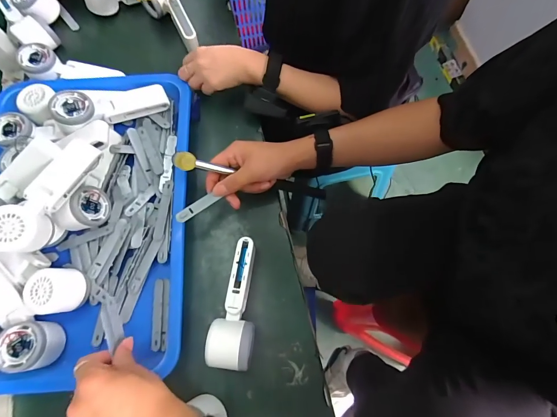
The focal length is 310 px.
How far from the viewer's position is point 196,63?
49.4cm

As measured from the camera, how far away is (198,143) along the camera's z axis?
21.34 inches

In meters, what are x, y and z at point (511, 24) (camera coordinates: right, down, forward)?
(0.986, -0.779, 1.312)

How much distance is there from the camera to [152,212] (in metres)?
0.486

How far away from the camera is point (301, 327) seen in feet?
1.439

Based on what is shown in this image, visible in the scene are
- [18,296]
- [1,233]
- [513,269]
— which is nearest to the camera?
[513,269]

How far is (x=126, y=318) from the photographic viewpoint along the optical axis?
440 millimetres

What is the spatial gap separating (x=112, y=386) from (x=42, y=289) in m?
0.189

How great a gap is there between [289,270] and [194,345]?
0.167 metres

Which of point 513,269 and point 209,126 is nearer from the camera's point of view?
point 513,269

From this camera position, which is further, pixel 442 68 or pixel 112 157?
pixel 442 68

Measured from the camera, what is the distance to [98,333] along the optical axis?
0.434 metres

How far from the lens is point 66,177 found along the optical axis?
0.418 meters

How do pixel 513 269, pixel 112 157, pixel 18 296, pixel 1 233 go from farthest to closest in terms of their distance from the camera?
1. pixel 112 157
2. pixel 18 296
3. pixel 1 233
4. pixel 513 269

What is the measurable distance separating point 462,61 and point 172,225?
162.1 centimetres

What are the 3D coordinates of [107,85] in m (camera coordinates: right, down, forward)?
(-0.293, -0.212, 0.535)

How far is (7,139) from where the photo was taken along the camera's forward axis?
0.483 m

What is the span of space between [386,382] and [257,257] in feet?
0.750

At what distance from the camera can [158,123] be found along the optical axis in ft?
1.731

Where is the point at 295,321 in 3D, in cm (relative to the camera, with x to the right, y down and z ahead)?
(2.4, 16.0, 44.0)

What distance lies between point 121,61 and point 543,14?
63.53 inches

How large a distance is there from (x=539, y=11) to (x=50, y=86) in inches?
68.51

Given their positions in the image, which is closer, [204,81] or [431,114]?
[431,114]
